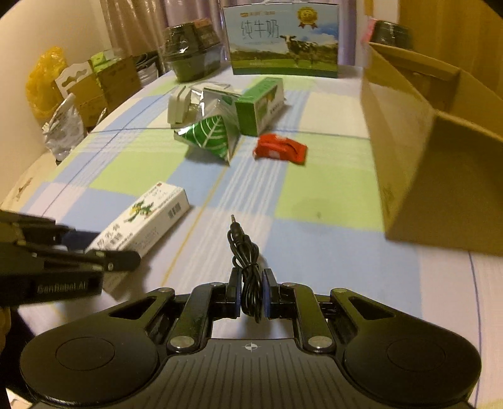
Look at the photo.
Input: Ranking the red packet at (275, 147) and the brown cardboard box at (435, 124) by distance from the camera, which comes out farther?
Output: The red packet sits farther back.
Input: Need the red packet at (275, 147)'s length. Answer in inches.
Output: 2.5 in, roughly.
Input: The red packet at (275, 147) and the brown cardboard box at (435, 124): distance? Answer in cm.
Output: Estimated: 20.0 cm.
